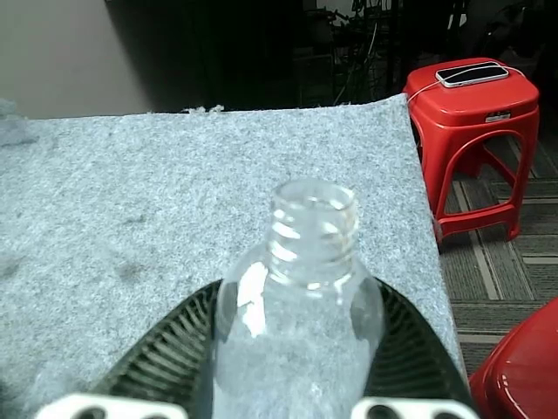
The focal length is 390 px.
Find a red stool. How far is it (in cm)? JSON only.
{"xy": [475, 97], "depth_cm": 97.3}
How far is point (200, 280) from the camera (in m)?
0.249
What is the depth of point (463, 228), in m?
1.163
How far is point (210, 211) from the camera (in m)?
0.296
